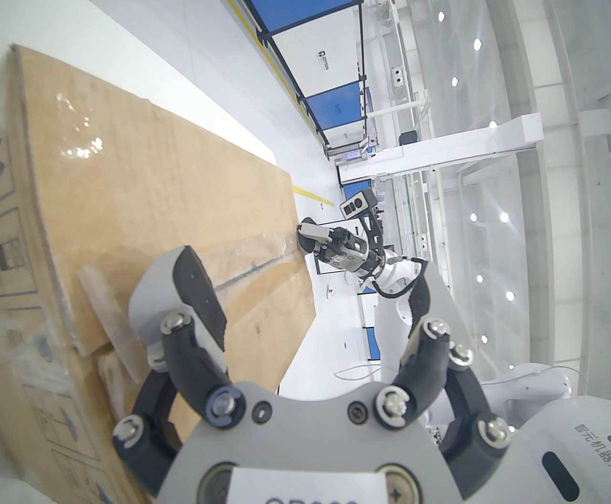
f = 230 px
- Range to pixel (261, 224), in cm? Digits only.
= 25.0
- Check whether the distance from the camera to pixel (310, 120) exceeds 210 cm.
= Yes
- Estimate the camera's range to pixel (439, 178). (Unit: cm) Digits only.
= 628.4
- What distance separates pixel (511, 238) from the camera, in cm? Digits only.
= 510.1
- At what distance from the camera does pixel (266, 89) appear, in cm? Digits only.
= 237.6
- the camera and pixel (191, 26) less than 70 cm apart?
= No
